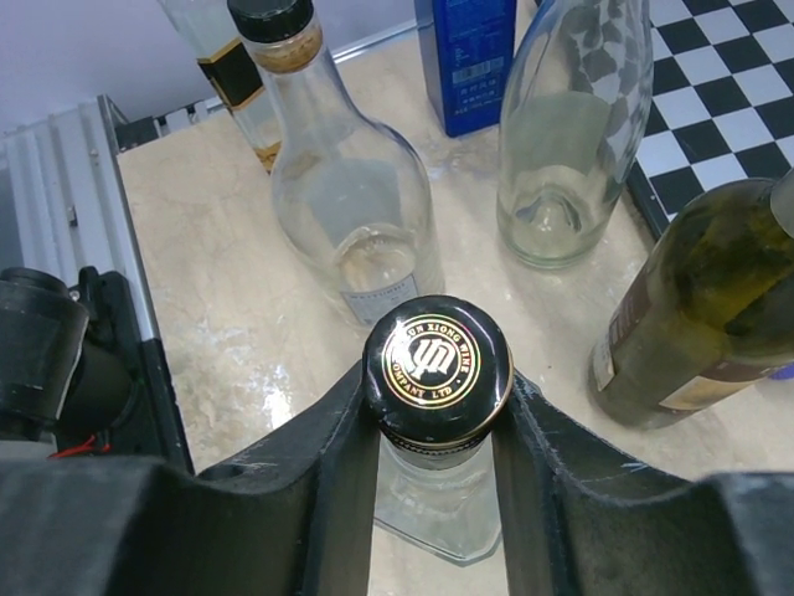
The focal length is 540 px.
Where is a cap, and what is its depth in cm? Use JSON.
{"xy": [437, 356], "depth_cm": 10.8}
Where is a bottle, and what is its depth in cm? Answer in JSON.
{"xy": [743, 294], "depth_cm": 18.8}
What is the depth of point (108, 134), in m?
0.498
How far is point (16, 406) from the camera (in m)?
0.271
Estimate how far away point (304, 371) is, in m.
0.397
